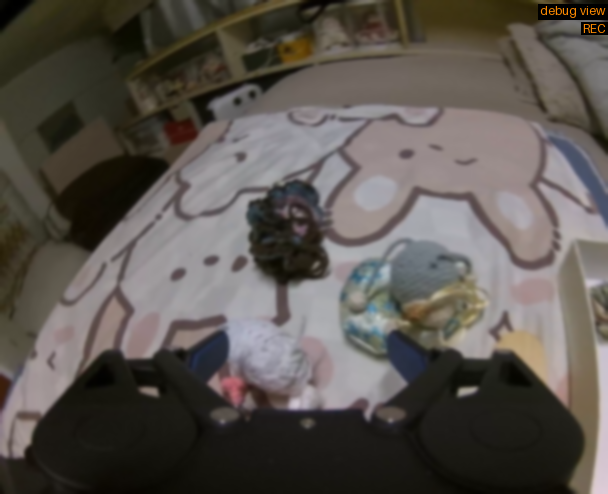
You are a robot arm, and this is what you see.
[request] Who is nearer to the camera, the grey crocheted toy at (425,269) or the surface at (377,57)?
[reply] the grey crocheted toy at (425,269)
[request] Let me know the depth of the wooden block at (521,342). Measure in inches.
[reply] 6.2 inches
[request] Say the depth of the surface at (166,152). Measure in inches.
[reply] 53.7 inches
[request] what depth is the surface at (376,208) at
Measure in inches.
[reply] 12.0 inches
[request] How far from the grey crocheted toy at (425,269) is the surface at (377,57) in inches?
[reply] 38.8 inches
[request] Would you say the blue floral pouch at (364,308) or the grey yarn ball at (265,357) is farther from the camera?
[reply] the blue floral pouch
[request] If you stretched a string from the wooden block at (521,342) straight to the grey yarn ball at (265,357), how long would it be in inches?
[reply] 7.1 inches
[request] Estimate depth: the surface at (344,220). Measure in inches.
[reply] 11.9 inches
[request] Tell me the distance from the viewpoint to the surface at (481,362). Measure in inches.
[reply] 3.0 inches
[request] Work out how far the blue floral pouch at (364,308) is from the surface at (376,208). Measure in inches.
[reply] 5.7 inches
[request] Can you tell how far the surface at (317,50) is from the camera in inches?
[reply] 34.7 inches
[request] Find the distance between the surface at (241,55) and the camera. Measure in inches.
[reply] 37.8 inches
